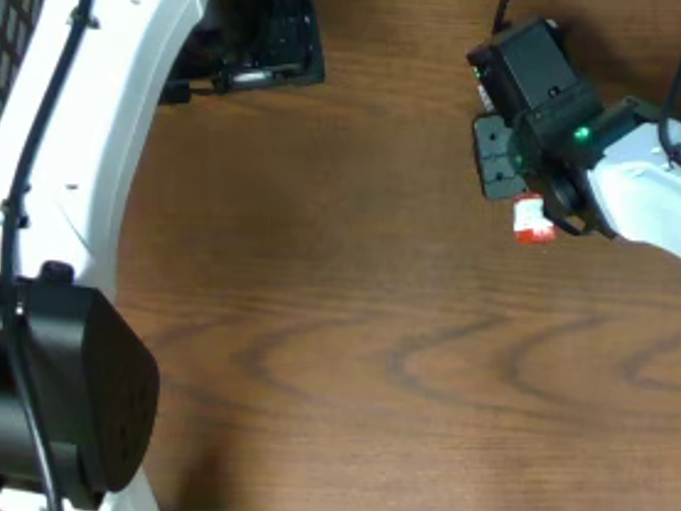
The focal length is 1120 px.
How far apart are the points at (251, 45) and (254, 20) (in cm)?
2.0
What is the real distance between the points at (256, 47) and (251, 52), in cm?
0.5
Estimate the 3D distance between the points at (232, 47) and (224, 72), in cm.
2.7
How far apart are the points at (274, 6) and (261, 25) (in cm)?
2.2
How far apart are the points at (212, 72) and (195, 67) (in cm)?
1.1
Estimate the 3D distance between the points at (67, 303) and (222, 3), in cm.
24.4
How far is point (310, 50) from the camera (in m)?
0.72
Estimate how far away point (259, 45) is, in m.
0.70
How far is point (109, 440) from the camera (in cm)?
47.3
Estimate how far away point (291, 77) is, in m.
0.72
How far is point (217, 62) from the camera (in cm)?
68.9
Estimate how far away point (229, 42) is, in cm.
66.9
